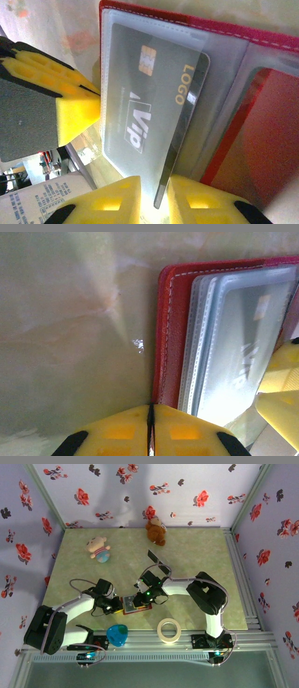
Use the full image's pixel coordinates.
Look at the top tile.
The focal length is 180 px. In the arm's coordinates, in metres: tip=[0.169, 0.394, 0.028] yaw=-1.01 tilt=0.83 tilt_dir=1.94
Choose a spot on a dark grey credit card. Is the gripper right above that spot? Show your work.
Dark grey credit card: pixel (154, 108)
Spot straight below the gripper: (157, 181)
Gap right in the picture ≈ 0.000 m
Gap up in the picture ≈ 0.040 m
Picture right, in the arm's axes = (cos(yaw), sin(yaw)) = (cos(-1.01), sin(-1.01)) = (0.532, -0.847)
Picture up, in the arm's axes = (-sin(yaw), cos(yaw)) = (0.847, 0.532)
Move = gap right × picture right + gap up × picture up = 0.000 × (0.532, -0.847) + 0.040 × (0.847, 0.532) = (0.034, 0.021) m
Target = tip + move = (0.169, 0.394) + (0.034, 0.021) = (0.203, 0.415) m
Length of the move = √(0.034² + 0.021²) = 0.040 m
Lined up (within 0.02 m)? 0.040 ≥ 0.02, so no
